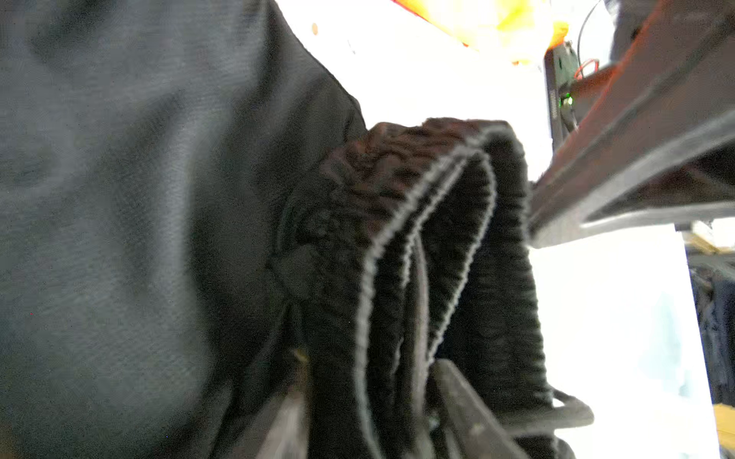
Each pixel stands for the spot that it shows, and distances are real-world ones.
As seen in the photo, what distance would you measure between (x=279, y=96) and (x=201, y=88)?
3.1 cm

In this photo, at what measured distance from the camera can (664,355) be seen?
39.8 centimetres

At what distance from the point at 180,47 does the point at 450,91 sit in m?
0.179

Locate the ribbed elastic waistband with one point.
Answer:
(397, 238)

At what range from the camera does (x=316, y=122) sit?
128mm

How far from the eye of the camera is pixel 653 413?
0.340m

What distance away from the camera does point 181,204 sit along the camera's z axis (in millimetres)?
89

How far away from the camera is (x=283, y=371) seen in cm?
10.3

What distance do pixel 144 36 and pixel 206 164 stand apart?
4.2 cm

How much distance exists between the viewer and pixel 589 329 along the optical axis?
0.273 m

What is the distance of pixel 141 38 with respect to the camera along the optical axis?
85mm

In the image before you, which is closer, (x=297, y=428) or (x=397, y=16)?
(x=297, y=428)

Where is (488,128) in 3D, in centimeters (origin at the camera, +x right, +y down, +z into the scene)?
(3.6, -2.8, 7.8)

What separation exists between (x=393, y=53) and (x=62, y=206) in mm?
182

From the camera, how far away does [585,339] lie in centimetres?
26.6

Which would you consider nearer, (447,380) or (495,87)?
(447,380)

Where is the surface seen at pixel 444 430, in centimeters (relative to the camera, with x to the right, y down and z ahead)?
(2.3, 5.7, 7.7)
